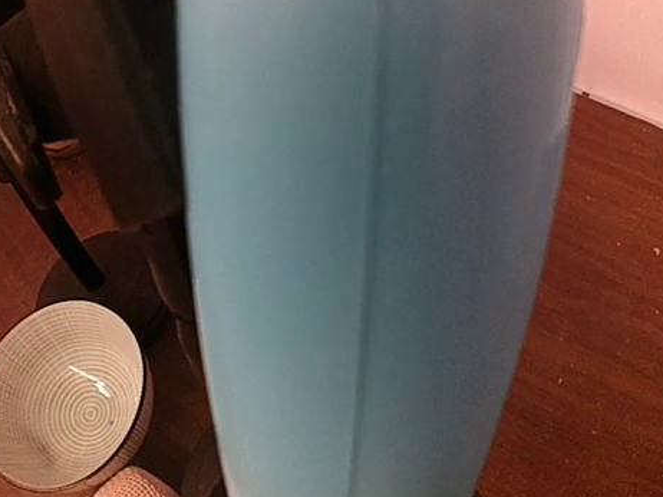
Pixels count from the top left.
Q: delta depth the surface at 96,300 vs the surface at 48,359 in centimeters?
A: approximately 4.1 cm
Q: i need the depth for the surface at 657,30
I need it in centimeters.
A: approximately 35.8 cm
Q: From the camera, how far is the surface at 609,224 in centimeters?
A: approximately 32.5 cm
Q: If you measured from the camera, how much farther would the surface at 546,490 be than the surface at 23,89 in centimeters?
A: approximately 14.3 cm
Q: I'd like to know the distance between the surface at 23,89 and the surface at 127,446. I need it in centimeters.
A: approximately 17.9 cm
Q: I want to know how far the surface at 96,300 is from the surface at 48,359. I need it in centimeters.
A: approximately 5.6 cm
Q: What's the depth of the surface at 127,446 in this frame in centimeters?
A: approximately 20.3 cm
